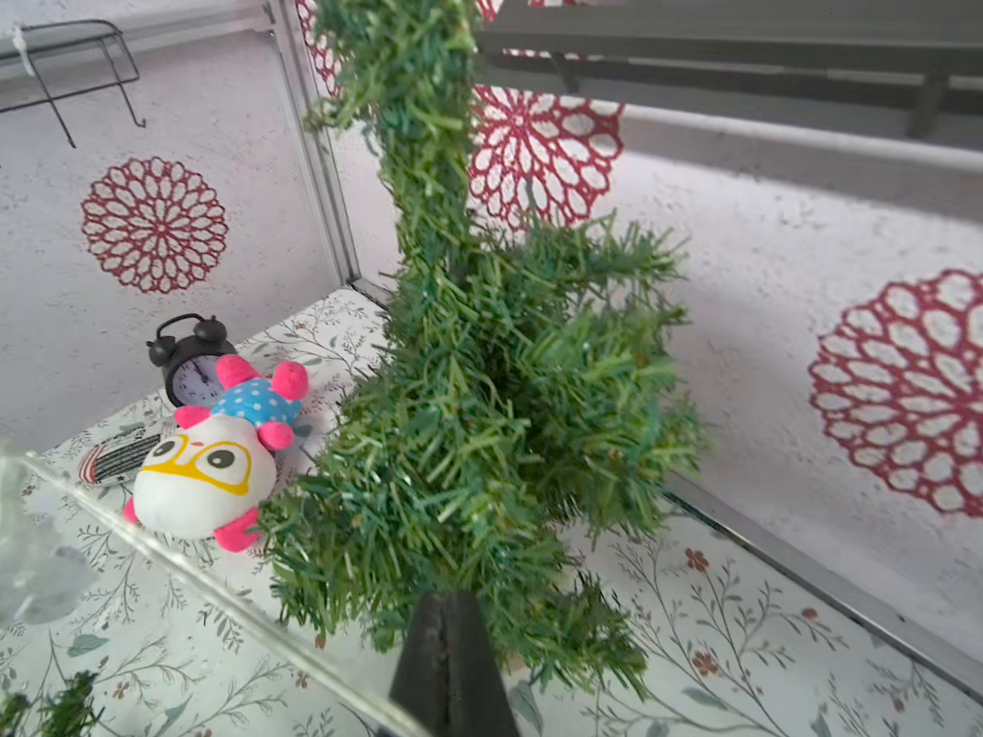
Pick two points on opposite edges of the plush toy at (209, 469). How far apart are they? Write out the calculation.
Physical span ≈ 19.3 cm
Edges: (185, 537), (249, 364)
Apparent span = √((249 − 185)² + (537 − 364)²) = 184 px
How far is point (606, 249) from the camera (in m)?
0.206
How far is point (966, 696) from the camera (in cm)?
30.9
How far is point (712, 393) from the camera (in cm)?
41.2
